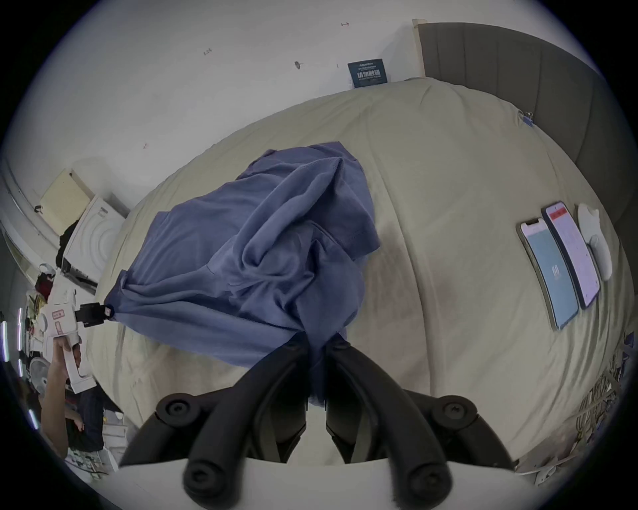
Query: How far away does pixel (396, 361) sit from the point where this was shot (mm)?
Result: 142 mm
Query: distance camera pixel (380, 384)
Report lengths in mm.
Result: 57 mm
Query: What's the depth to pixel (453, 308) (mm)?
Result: 146 mm
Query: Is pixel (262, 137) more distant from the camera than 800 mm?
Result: nope
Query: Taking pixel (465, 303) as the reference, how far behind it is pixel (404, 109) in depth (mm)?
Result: 196 mm
